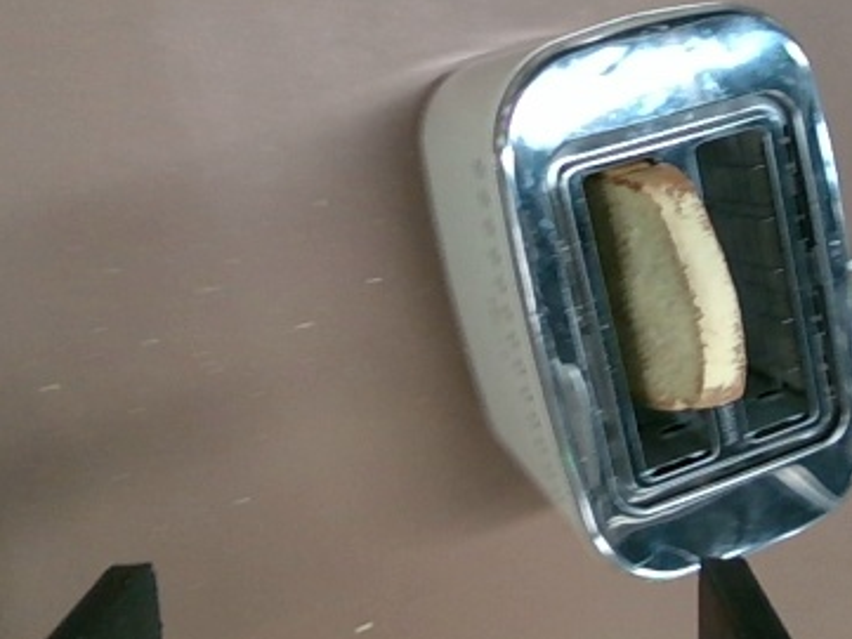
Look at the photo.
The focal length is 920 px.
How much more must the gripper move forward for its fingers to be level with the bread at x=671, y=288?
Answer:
Around 20.9 centimetres
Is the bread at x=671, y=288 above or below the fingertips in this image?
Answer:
Above
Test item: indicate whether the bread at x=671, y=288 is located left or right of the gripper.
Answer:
Right
